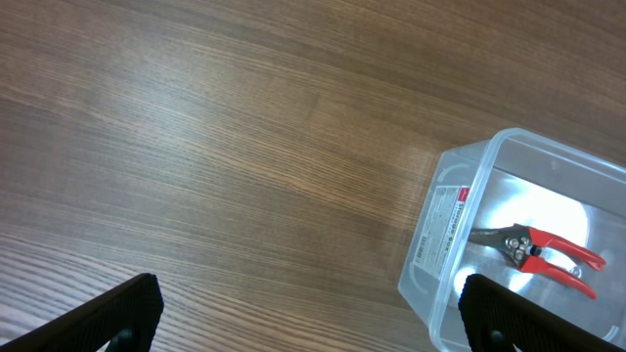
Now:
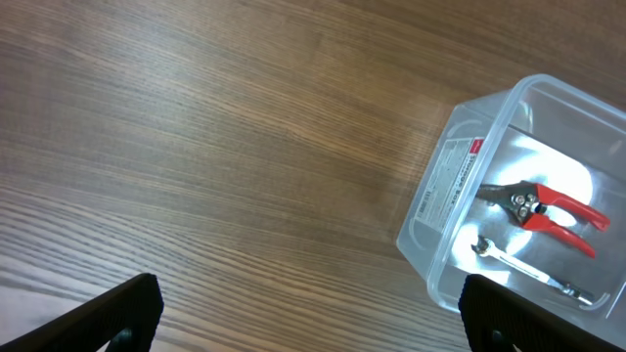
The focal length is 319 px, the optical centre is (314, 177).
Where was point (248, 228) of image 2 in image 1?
[250, 277]
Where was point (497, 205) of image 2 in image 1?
[492, 249]
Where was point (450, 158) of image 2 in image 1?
[441, 205]
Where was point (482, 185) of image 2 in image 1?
[474, 230]
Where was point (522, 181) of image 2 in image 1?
[515, 224]
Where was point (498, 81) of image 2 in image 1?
[483, 133]
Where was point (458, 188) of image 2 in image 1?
[450, 235]
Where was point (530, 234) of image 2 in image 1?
[528, 276]
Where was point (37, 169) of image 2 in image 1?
[50, 222]
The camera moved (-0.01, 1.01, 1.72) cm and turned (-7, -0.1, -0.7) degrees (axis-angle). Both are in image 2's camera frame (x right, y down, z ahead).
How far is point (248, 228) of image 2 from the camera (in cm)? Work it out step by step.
Same point in image 1: (250, 277)
Lens distortion: small
Corrected for the turn = (250, 277) rotated by (7, 0.1, 0.7) degrees = (252, 235)
Shift in y = 235 - 228 = 7 px, too small to triangulate
Depth by eye: about 30.9 cm
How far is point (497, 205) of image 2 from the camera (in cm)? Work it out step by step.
Same point in image 1: (492, 249)
Lens distortion: small
Corrected for the turn = (492, 249) rotated by (7, 0.1, 0.7) degrees = (489, 211)
Shift in x = 489 - 497 = -8 px, too small to triangulate
Depth by eye: about 34.1 cm
